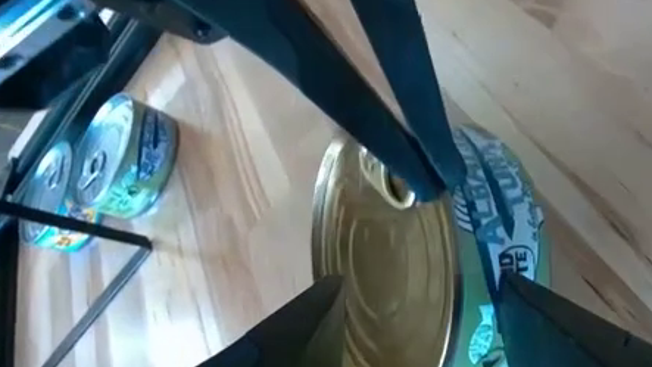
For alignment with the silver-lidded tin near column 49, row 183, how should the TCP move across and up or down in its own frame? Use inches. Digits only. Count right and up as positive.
[-11.2, -2.1]
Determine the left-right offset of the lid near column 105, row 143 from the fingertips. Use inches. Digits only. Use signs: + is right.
-8.4
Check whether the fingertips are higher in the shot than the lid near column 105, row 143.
no
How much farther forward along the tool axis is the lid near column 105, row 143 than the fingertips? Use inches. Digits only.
9.5
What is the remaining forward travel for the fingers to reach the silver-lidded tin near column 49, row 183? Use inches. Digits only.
10.8
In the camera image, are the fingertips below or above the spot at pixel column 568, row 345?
above
